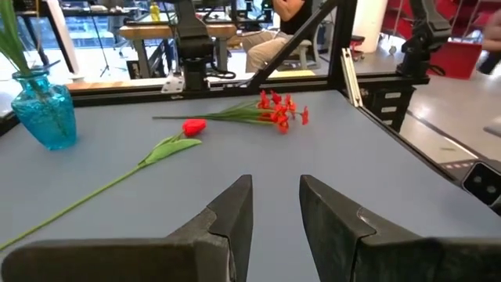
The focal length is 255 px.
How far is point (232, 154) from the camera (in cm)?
42.0
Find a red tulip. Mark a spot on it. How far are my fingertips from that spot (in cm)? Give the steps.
Where the fingertips would meet: pixel (276, 187), depth ≈ 11.0 cm
Red tulip: pixel (193, 124), depth ≈ 45.8 cm
Forward = object depth - fingertip depth = 45.8 - 11.0 = 34.8 cm
Right of the fingertips ≈ -11.9 cm
Down from the fingertips ≈ -5.2 cm
Straight-line distance = √(forward² + right² + down²) = √(34.8² + (-11.9)² + (-5.2)²) = 37.1 cm
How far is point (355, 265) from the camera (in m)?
0.060
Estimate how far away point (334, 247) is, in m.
0.071
